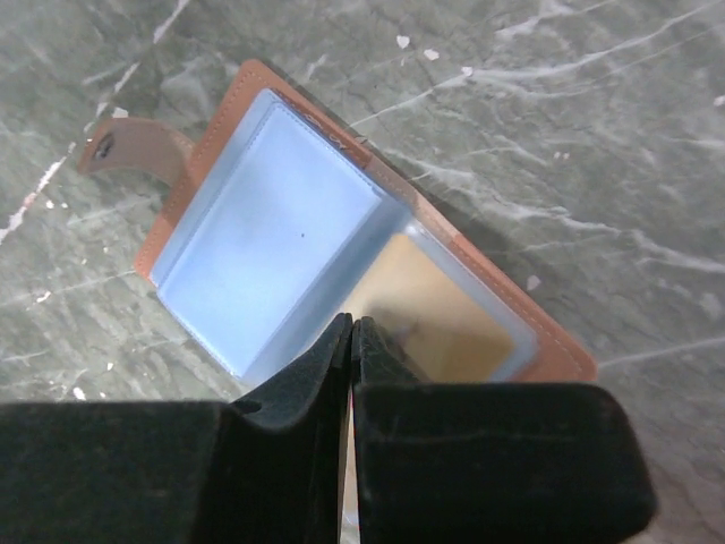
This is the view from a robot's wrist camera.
- What is the depth value of the blue card located at x=266, y=232 in cm?
- Close to 16.5 centimeters.
- What distance separates the tan card located at x=442, y=309 from the camera in cm?
- 14.8 centimeters from the camera.
- camera to pixel x=479, y=401 longer than camera to pixel x=287, y=42?
- No
- Camera-wise, pixel x=206, y=20 or pixel x=360, y=320, which is closer?
- Pixel x=360, y=320 is the nearer one.
- Can you tell how far pixel x=442, y=45 is from the camera in cm?
- Pixel x=442, y=45 sits about 14.6 centimeters away.
- How far is the blue card located at x=266, y=232 to the tan card located at x=442, y=309 in cm?
- It's about 7.0 centimeters.
- Please report the distance between the lens and pixel x=384, y=321. Answer in cm.
- 15.4 centimeters, roughly.
